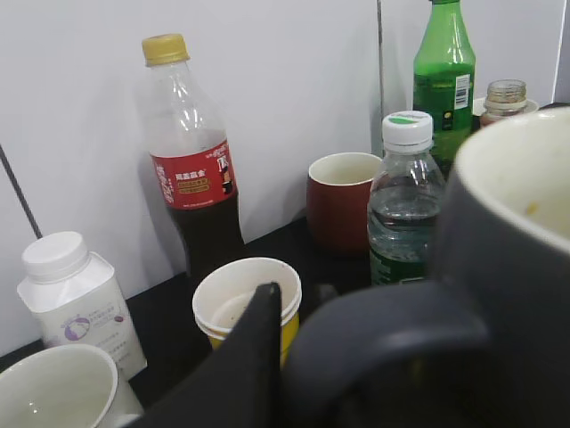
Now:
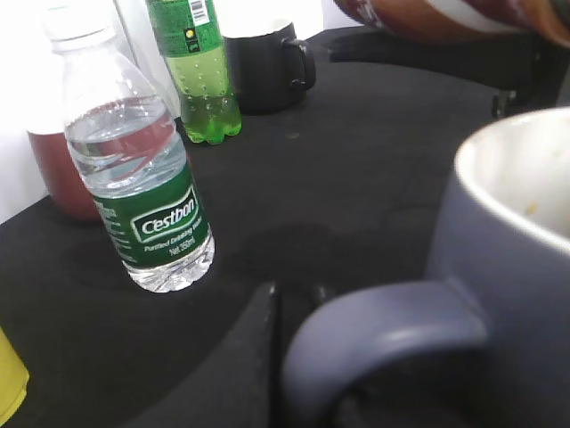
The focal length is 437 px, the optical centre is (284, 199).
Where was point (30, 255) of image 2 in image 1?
hidden
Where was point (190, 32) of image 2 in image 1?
[448, 114]
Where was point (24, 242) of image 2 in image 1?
[281, 256]
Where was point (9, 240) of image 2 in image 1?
[270, 251]
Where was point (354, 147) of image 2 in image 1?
out of view
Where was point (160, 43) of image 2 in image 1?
hidden
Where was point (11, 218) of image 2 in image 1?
[269, 232]
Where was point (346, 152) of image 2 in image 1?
out of view
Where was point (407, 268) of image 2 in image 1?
out of view
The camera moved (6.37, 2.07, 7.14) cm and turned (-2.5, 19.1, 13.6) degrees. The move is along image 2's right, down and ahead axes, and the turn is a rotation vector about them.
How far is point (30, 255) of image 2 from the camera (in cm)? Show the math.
Match in image 1: hidden, so can't triangulate
Estimated depth ≈ 30.8 cm
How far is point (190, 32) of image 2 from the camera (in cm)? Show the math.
Match in image 1: (448, 114)
Lens distortion: small
Without the rotation = (448, 114) rotated by (2.5, -19.1, -13.6) degrees = (272, 82)
Disparity in x = 272 - 190 = 82 px
Pixels from centre = 272 - 284 = -12 px
Depth = (focal length · move right - pixels from centre · move ahead) / disparity = (437 · 6.37 - (-12) · 7.14) / 82 = (2783.69 - (-85.68)) / 82 = 2869.37 / 82 = 35.0 cm
